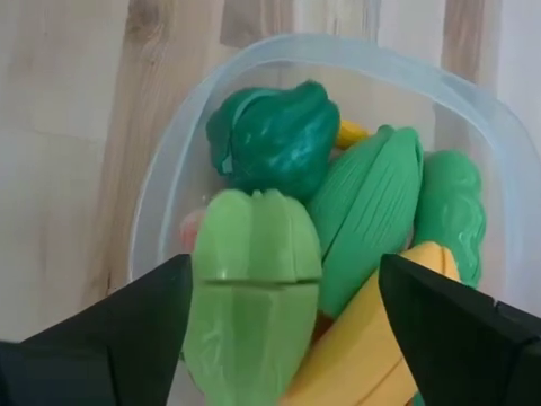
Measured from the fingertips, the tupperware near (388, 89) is 5.6 inches away.
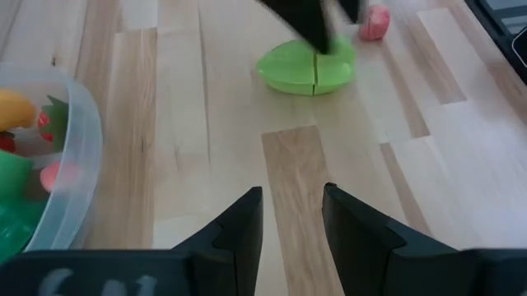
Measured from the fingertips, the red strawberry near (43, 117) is 7.5 inches away.
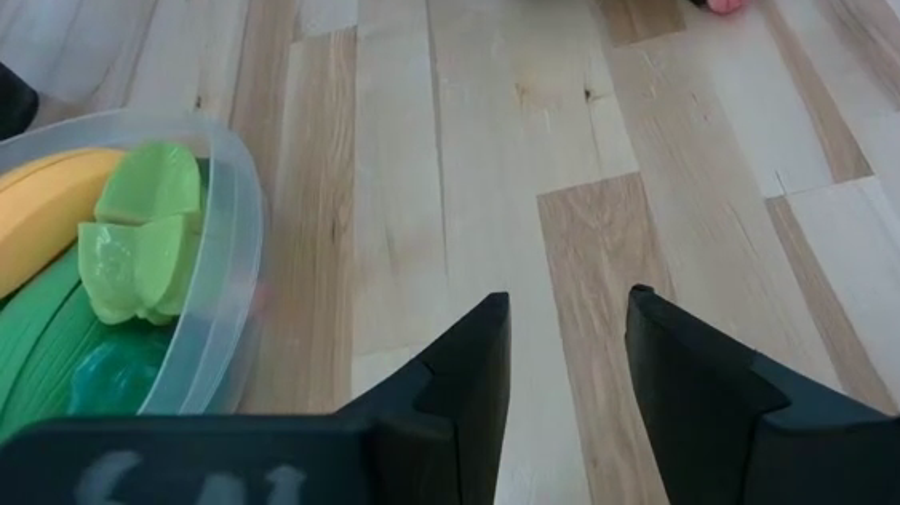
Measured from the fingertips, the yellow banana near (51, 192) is 8.5 inches away.
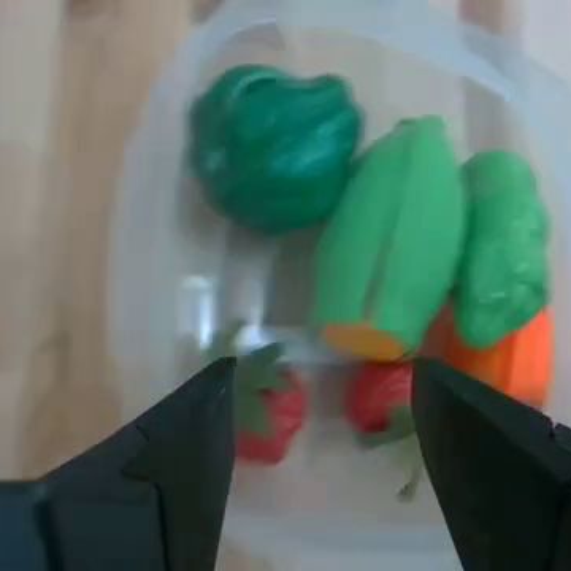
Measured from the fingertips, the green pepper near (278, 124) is 2.9 inches away.
